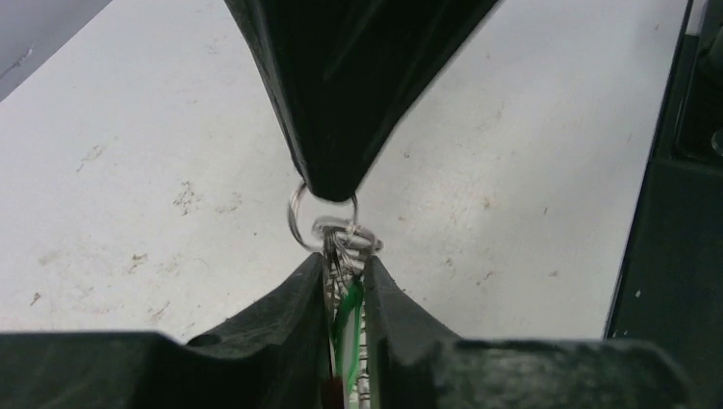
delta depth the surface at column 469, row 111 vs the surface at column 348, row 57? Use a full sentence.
In this image, the surface at column 469, row 111 is behind the surface at column 348, row 57 by roughly 279 mm.
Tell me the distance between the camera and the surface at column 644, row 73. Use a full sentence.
Along the camera's viewing axis, the surface at column 644, row 73 is 360 mm out.
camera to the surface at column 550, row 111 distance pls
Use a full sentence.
The surface at column 550, row 111 is at a depth of 358 mm.
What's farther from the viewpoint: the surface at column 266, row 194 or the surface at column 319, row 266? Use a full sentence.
Of the surface at column 266, row 194 and the surface at column 319, row 266, the more remote from the camera is the surface at column 266, row 194.
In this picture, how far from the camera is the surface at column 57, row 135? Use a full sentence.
From the lens, the surface at column 57, row 135 is about 466 mm away.
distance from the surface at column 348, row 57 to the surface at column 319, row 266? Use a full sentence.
Going straight from the surface at column 348, row 57 to the surface at column 319, row 266 covers 61 mm.
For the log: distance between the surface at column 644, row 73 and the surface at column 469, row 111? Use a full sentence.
The surface at column 469, row 111 lies at a distance from the surface at column 644, row 73 of about 152 mm.
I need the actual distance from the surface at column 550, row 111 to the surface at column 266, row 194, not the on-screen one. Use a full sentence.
As the crow flies, the surface at column 550, row 111 to the surface at column 266, row 194 is 256 mm.
